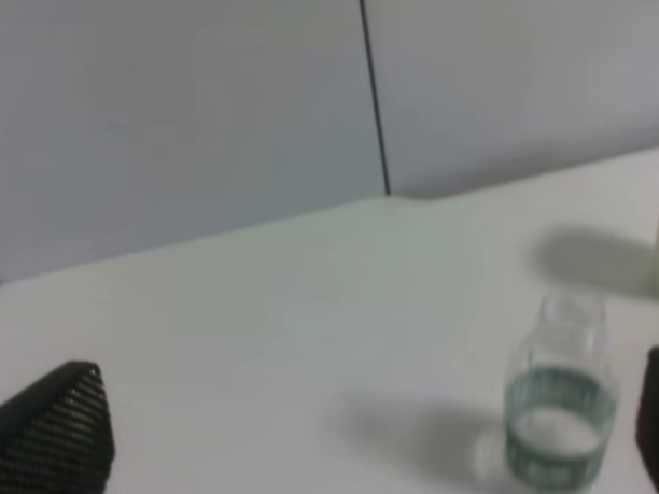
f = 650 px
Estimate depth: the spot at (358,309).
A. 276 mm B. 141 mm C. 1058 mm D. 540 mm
D
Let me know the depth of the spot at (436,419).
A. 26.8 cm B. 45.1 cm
B
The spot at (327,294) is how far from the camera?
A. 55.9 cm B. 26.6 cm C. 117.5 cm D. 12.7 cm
A
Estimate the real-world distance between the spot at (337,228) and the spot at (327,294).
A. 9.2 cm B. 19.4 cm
A
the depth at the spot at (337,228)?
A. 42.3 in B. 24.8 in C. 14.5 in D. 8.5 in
B
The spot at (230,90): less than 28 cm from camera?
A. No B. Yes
A
